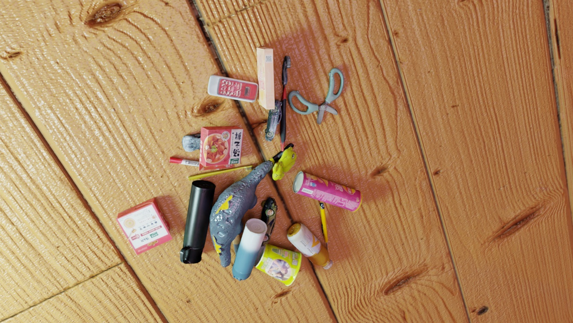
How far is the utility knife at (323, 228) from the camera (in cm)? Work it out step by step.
Opposite edges: (322, 202), (327, 249)
True size across the view ~ 15.2 cm
Size in pixels = sqrt((327 - 322)**2 + (249 - 202)**2) = 47 px
Focal length ~ 410 px
Distance from the camera = focal length * true size / size in pixels = 410 * 15.2 / 47 = 132.6 cm
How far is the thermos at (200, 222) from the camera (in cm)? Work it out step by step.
Opposite edges: (204, 180), (190, 263)
True size across the view ~ 24.5 cm
Size in pixels = sqrt((204 - 190)**2 + (263 - 180)**2) = 84 px
Distance from the camera = focal length * true size / size in pixels = 410 * 24.5 / 84 = 119.6 cm
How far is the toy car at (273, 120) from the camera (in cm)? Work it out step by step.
Opposite edges: (277, 99), (269, 141)
True size across the view ~ 12.0 cm
Size in pixels = sqrt((277 - 269)**2 + (141 - 99)**2) = 43 px
Distance from the camera = focal length * true size / size in pixels = 410 * 12.0 / 43 = 114.4 cm
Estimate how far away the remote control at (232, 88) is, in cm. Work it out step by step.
Opposite edges: (208, 84), (257, 92)
True size across the view ~ 13.9 cm
Size in pixels = sqrt((257 - 208)**2 + (92 - 84)**2) = 50 px
Distance from the camera = focal length * true size / size in pixels = 410 * 13.9 / 50 = 114.0 cm
